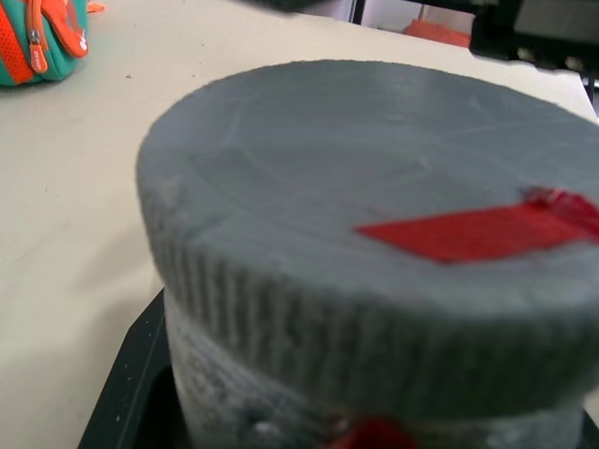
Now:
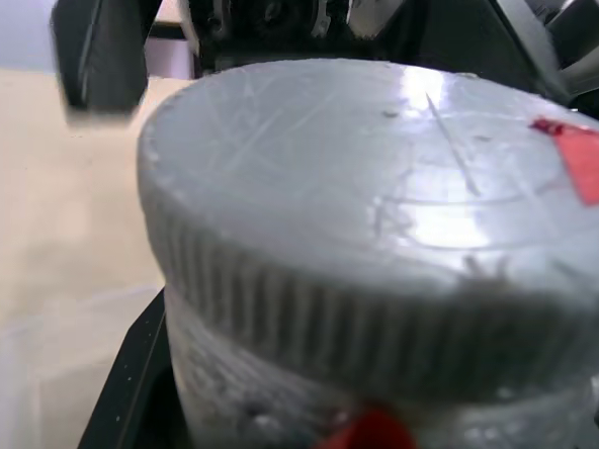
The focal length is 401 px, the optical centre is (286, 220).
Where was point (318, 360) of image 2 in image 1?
on the gripper
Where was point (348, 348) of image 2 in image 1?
on the gripper
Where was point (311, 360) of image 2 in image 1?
on the gripper
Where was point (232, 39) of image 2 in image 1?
out of view
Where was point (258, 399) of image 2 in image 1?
moved
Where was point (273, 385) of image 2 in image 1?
moved
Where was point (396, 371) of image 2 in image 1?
on the gripper
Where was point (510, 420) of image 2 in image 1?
moved
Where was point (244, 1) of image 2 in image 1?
out of view
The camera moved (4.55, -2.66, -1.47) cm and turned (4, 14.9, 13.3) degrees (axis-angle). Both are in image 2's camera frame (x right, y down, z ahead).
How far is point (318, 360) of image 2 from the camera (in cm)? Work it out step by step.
In image 1: it moves with the camera, so can't triangulate
Estimated depth ≈ 6.2 cm
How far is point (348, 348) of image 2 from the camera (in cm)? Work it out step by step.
In image 1: it moves with the camera, so can't triangulate
Estimated depth ≈ 5.8 cm
